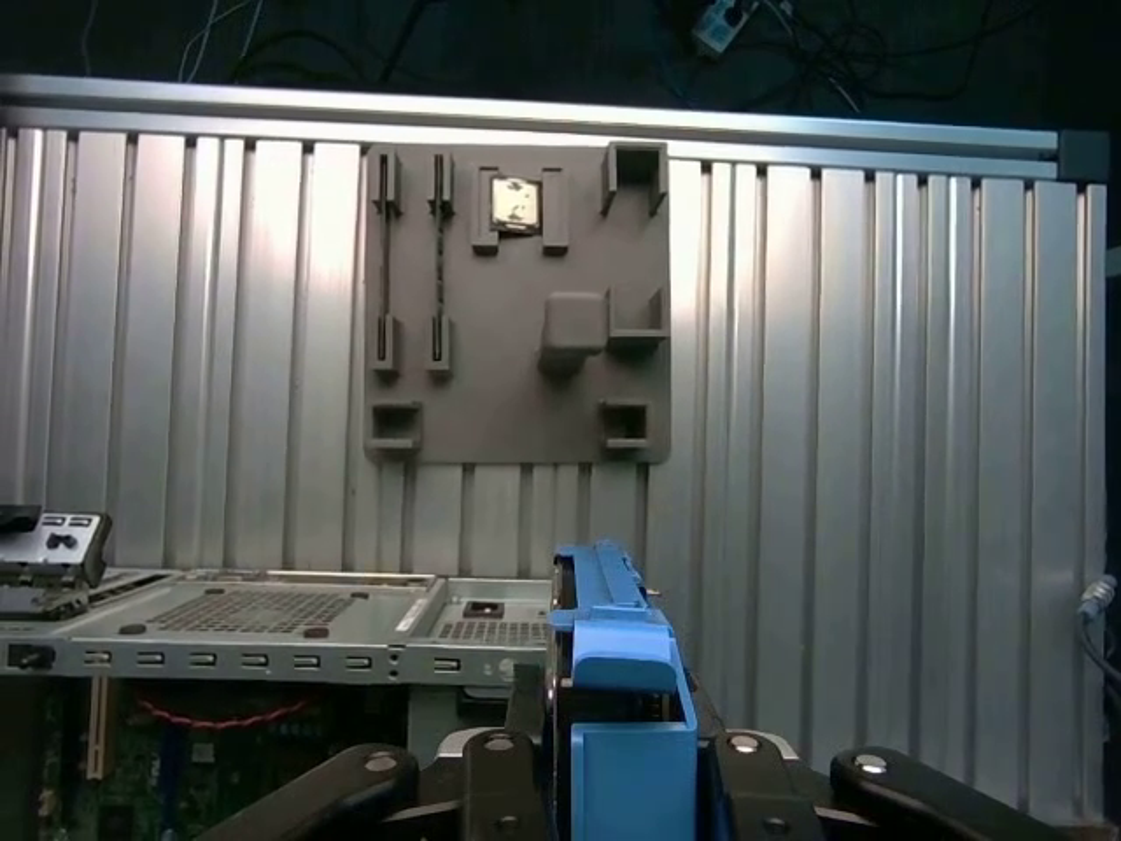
Prompt: Is the breadth of the grey parts tray seen at (x=519, y=261) smaller than 39 cm? Yes or no?
Response: yes

Prompt: I'd like the distance from the camera to the grey parts tray seen at (x=519, y=261).
Response: Around 46.9 cm.

